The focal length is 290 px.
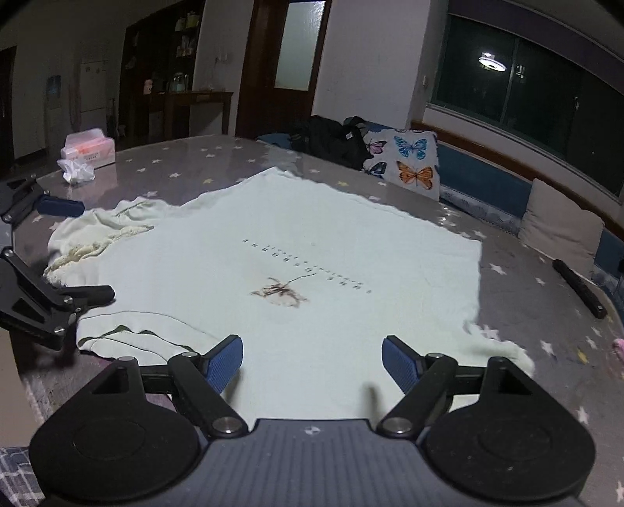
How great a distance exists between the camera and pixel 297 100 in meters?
2.365

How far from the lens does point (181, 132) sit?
293.4 centimetres

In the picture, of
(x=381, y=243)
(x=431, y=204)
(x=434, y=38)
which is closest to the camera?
(x=381, y=243)

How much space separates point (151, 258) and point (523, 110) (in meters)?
2.864

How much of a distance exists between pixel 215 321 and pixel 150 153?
1.944ft

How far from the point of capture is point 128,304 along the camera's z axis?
20.0 cm

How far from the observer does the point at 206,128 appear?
2831 millimetres

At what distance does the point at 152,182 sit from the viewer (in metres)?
0.430

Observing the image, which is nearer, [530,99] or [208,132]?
[530,99]

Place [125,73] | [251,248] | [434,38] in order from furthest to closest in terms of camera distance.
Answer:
[125,73] → [434,38] → [251,248]

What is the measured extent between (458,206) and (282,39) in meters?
2.337

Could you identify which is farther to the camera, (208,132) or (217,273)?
(208,132)

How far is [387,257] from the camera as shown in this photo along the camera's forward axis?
33.5 centimetres

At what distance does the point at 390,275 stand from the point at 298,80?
9.058ft

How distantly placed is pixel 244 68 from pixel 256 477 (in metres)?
3.053

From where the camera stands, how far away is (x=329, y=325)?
0.742ft

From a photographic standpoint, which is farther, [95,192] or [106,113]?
[106,113]

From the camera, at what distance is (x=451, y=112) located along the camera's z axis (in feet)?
6.645

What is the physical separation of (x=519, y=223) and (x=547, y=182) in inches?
30.94

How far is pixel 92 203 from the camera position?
1.117 feet

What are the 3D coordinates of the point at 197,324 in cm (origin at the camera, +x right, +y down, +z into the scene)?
(-8.5, 4.0, 20.1)

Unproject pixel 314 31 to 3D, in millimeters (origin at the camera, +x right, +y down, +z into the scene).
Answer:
(25, -2243, 2032)

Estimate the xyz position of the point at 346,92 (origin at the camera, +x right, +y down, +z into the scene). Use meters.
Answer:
(0.269, -1.388, 1.939)
